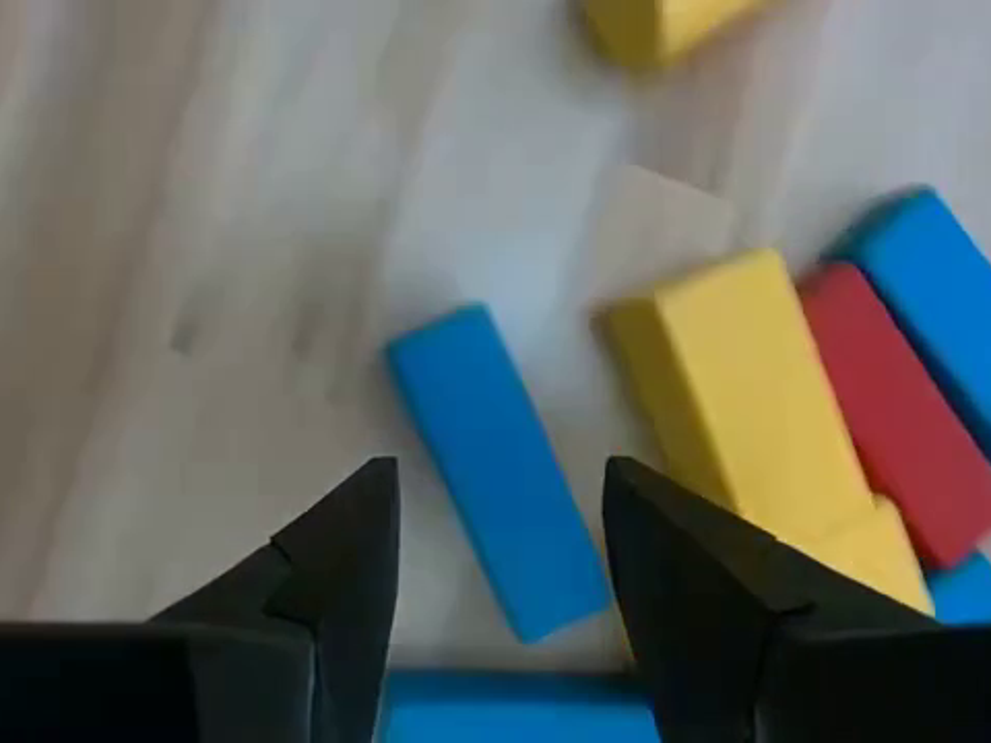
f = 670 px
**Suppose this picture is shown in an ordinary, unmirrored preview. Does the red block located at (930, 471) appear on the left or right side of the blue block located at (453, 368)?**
right

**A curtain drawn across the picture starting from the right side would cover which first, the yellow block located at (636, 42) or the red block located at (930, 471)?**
the red block

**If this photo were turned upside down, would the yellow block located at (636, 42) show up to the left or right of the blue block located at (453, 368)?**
left

